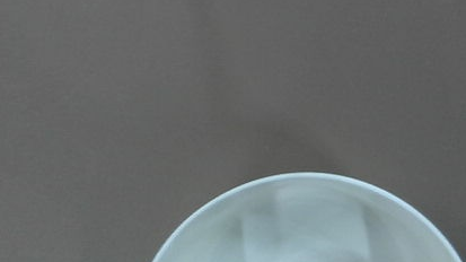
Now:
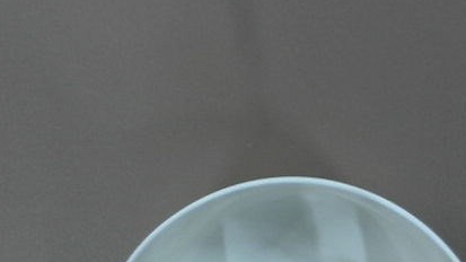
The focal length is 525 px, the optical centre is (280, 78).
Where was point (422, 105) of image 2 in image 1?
[421, 115]
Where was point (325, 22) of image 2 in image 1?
[336, 39]
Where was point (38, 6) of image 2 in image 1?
[83, 19]
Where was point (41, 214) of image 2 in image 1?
[77, 205]
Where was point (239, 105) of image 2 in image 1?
[259, 111]
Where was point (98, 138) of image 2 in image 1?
[132, 138]
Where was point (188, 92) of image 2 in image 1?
[214, 98]
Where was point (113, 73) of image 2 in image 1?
[147, 81]
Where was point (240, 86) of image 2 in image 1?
[260, 94]
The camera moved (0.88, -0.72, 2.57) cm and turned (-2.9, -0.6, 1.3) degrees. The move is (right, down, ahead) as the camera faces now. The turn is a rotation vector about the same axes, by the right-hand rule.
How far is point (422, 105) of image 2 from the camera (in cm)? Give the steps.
Same point in image 1: (421, 115)
Lens distortion: small
Without the rotation = (421, 115) rotated by (2.9, 0.6, -1.3) degrees = (427, 85)
Shift in y = 85 - 105 = -20 px
Pixels from centre = 85 - 78 = 7 px
Depth = (focal length · move down - pixels from centre · move ahead) / shift = (525 · (-0.72) - 7 · 2.57) / (-20) = (-378 - 17.99) / (-20) = -395.99 / (-20) = 19.8 cm
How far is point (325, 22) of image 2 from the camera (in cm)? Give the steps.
Same point in image 1: (336, 39)
Lens distortion: small
Without the rotation = (336, 39) rotated by (2.9, 0.6, -1.3) degrees = (341, 11)
Shift in x = 341 - 325 = 16 px
Pixels from centre = 341 - 280 = 61 px
Depth = (focal length · move right - pixels from centre · move ahead) / shift = (525 · 0.88 - 61 · 2.57) / 16 = (462 - 156.77) / 16 = 305.23 / 16 = 19.1 cm
